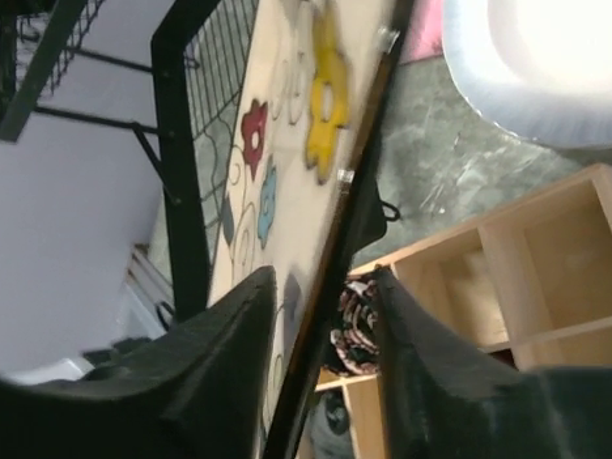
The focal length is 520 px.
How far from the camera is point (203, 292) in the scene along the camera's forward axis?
1.996 feet

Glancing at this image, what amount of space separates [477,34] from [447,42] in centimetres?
2.1

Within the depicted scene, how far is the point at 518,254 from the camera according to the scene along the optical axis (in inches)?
12.78

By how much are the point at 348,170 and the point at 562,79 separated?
265 millimetres

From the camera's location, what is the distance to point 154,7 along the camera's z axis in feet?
2.399

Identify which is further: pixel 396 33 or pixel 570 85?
pixel 570 85

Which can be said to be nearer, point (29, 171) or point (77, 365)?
point (77, 365)

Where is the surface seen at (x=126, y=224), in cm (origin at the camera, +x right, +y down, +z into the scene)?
(-29.1, -0.9, 85.5)

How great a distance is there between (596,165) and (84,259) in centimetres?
77.2

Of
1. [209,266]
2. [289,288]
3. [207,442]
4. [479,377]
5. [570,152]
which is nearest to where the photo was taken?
[479,377]

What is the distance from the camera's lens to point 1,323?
802 mm

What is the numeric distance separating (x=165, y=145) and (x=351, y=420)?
1.377 feet

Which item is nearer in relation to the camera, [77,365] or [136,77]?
[77,365]

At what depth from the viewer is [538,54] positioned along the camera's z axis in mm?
319

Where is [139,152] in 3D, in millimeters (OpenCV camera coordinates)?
(-261, -122, 823)

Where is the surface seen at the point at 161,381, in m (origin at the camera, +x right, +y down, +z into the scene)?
(-0.019, 0.020, 0.068)

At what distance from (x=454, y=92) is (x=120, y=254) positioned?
65.1 centimetres

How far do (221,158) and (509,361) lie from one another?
430mm

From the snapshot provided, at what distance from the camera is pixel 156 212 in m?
0.876

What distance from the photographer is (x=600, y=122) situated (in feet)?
0.869

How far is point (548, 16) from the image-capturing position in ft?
1.045

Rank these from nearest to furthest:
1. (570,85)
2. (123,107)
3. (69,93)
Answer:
1. (570,85)
2. (69,93)
3. (123,107)

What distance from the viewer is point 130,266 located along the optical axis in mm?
882
